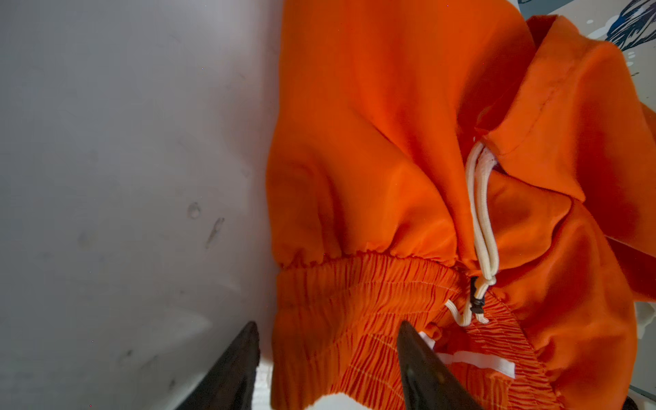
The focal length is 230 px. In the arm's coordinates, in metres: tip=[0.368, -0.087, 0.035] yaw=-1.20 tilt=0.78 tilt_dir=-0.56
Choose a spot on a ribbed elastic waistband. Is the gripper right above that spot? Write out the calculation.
Ribbed elastic waistband: pixel (354, 301)
Where the gripper would land: (319, 328)
Offset right in the image ~ 0.020 m
Offset up in the image ~ 0.006 m
Image right, in the arm's axes = (cos(yaw), sin(yaw)) = (cos(-1.20), sin(-1.20)) = (0.362, -0.932)
Image up, in the arm's axes = (-sin(yaw), cos(yaw)) = (0.932, 0.362)
Move = offset right * image right + offset up * image up = 0.020 * (0.362, -0.932) + 0.006 * (0.932, 0.362) = (0.013, -0.016) m
Target = tip + move = (0.368, -0.087) + (0.013, -0.016) = (0.381, -0.103) m
Distance to move = sqrt(0.013**2 + (-0.016)**2) = 0.021 m
Lined up (within 0.02 m)? 0.021 >= 0.02, so no
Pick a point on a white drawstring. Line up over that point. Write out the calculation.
White drawstring: pixel (483, 219)
Where the gripper would land: (319, 328)
Offset right in the image ~ 0.106 m
Offset up in the image ~ 0.037 m
Image right, in the arm's axes = (cos(yaw), sin(yaw)) = (cos(-1.20), sin(-1.20)) = (0.362, -0.932)
Image up, in the arm's axes = (-sin(yaw), cos(yaw)) = (0.932, 0.362)
Move = offset right * image right + offset up * image up = 0.106 * (0.362, -0.932) + 0.037 * (0.932, 0.362) = (0.073, -0.085) m
Target = tip + move = (0.368, -0.087) + (0.073, -0.085) = (0.441, -0.172) m
Distance to move = sqrt(0.073**2 + (-0.085)**2) = 0.112 m
Lined up to begin with (within 0.02 m)? 0.112 >= 0.02, so no
